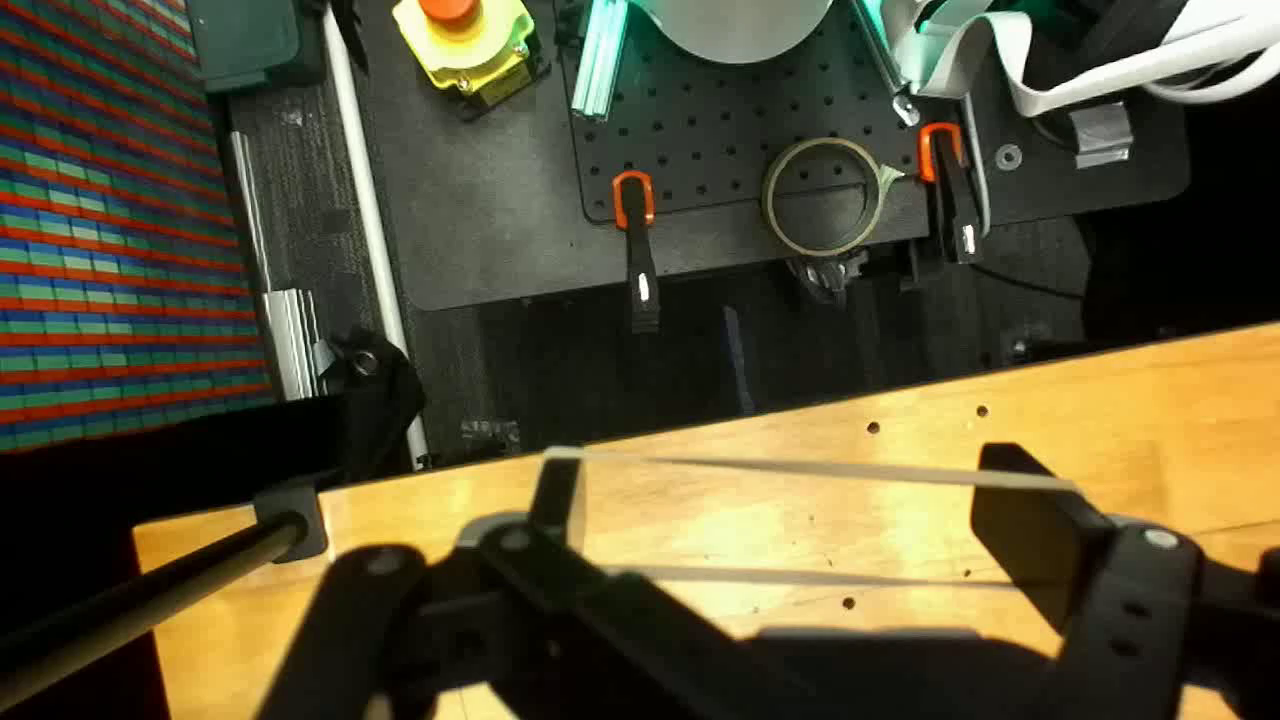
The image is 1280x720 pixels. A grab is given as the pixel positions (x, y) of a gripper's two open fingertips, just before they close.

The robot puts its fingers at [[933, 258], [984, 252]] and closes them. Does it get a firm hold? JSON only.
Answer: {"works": true}

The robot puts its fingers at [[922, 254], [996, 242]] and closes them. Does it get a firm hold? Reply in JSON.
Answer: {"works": true}

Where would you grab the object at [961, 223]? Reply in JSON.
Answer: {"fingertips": [[926, 200], [979, 191]]}

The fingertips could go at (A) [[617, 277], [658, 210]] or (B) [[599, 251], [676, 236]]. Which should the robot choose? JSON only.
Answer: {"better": "B", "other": "slips"}

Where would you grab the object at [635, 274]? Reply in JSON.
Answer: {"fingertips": [[614, 252], [664, 248]]}

